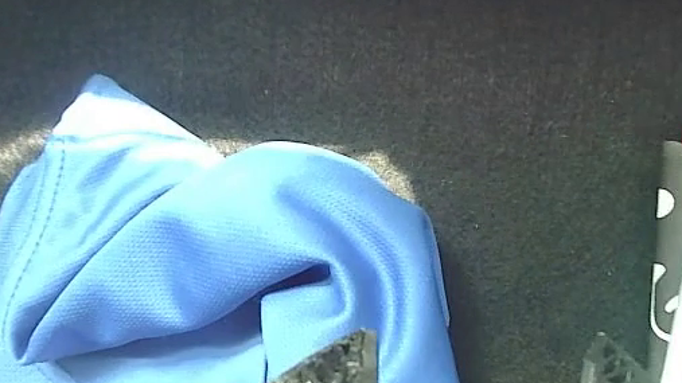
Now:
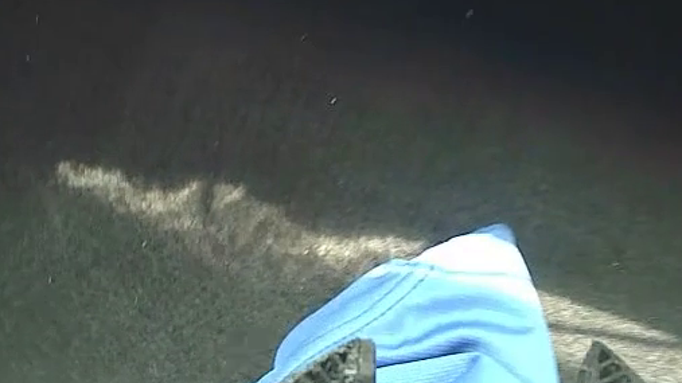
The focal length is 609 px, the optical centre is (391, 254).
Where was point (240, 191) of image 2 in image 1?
out of view
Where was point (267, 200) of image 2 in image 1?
out of view
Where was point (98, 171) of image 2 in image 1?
out of view
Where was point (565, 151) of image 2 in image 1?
out of view
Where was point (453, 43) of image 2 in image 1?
out of view
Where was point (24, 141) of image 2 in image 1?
out of view
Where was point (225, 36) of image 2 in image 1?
out of view
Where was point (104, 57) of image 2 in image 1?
out of view
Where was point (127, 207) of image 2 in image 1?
out of view
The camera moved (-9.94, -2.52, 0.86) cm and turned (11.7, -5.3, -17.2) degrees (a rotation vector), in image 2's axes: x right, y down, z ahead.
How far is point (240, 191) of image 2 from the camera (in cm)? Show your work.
In image 1: out of view, so can't triangulate
Estimated depth ≈ 26.7 cm
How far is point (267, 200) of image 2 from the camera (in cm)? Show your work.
In image 1: out of view, so can't triangulate
Estimated depth ≈ 26.4 cm
